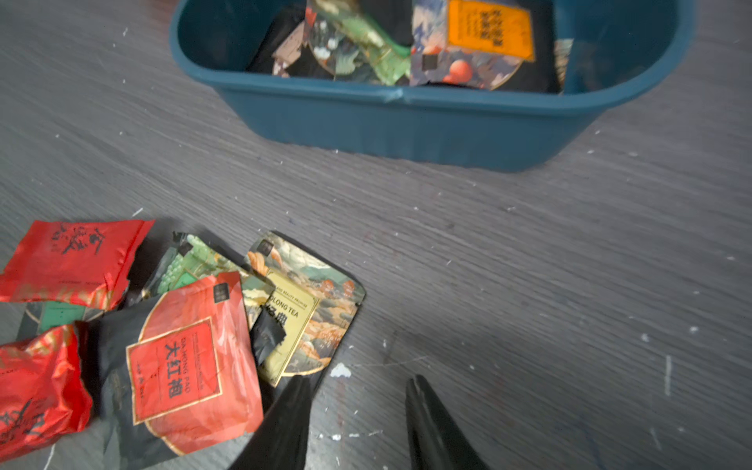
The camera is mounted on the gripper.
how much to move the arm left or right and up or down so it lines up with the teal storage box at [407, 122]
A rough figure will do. right by 2 cm, then up by 8 cm
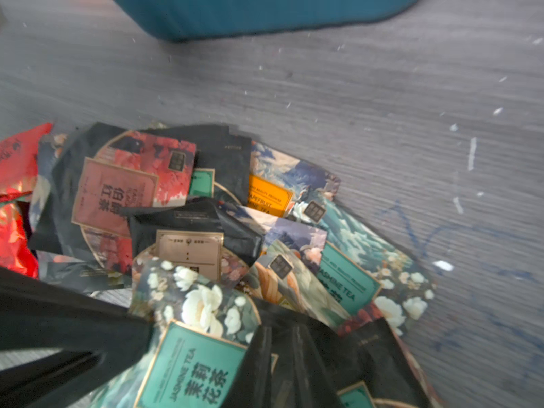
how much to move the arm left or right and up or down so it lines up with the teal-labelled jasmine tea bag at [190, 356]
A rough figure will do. left by 4 cm, then down by 0 cm
